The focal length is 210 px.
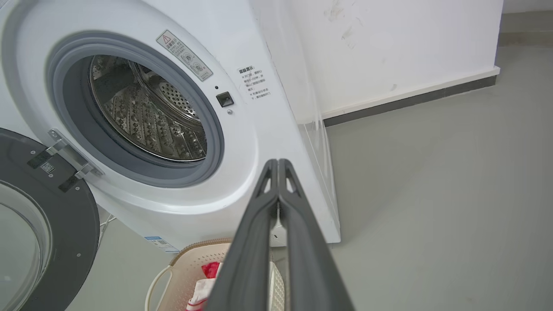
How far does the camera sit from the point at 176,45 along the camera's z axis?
0.983 feet

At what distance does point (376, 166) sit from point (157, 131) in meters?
0.771

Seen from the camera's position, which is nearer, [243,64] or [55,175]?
[243,64]

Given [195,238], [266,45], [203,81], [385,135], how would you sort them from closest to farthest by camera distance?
[266,45]
[203,81]
[195,238]
[385,135]

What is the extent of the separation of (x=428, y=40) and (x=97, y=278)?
1569 mm

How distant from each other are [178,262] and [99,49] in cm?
51.5

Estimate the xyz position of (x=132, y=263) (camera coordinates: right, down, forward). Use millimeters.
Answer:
(-558, 437, 821)

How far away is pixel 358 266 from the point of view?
52.7cm

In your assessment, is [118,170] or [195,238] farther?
[195,238]

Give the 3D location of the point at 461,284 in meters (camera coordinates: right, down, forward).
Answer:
(0.388, 0.274, 0.421)

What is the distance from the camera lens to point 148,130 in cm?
70.8

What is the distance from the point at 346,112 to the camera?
95.7 cm

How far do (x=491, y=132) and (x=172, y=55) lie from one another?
3.009ft

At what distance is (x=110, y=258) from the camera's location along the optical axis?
900mm

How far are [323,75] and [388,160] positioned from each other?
1.381 ft

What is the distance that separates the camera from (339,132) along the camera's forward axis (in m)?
0.968

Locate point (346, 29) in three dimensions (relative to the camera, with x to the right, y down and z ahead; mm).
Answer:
(258, -445, 761)

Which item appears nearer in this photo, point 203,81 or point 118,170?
point 203,81

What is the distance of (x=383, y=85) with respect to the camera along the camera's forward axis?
86.8 cm

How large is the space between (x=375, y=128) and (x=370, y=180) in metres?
0.290

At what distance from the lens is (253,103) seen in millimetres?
321

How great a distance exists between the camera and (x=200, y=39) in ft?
0.893

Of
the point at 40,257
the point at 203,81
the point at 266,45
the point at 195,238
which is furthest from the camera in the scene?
the point at 195,238
